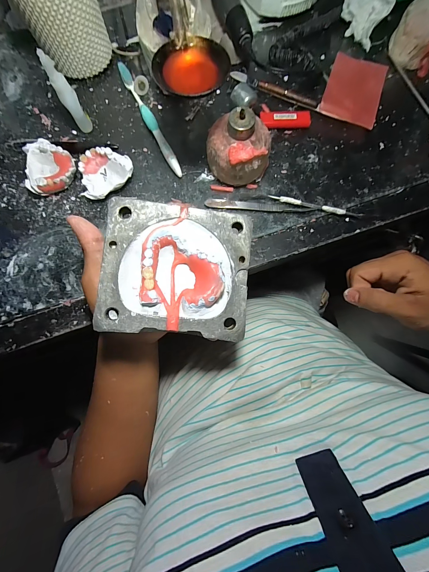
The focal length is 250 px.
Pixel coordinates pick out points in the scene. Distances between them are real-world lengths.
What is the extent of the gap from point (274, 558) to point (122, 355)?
0.195 m

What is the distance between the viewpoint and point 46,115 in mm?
338

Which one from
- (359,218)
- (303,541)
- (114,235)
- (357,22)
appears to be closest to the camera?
(303,541)

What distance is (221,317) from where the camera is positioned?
0.219 m

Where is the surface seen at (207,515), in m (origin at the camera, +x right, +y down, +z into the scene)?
(-0.005, 0.169, 0.182)

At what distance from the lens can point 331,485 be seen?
17.5 centimetres

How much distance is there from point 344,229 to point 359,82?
21.8 cm

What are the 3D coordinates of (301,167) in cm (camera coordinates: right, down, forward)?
(11.6, -15.8, 32.7)

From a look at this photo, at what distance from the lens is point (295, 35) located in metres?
0.349

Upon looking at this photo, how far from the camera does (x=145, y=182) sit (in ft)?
1.058

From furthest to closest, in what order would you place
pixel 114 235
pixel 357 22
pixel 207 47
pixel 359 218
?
pixel 357 22 → pixel 359 218 → pixel 207 47 → pixel 114 235

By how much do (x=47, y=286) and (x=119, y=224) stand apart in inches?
6.04

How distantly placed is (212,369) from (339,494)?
0.159 metres

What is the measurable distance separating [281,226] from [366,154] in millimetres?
156

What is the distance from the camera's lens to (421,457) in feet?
0.577

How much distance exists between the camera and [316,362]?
0.278 metres

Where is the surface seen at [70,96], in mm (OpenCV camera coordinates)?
(-170, -224, 292)

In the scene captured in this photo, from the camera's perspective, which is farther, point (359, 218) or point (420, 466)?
point (359, 218)

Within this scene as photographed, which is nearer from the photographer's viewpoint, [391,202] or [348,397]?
[348,397]

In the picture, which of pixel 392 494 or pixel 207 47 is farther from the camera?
pixel 207 47

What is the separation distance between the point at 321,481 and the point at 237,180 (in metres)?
0.310

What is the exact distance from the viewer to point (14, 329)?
0.288m

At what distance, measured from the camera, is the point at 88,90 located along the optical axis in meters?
0.345
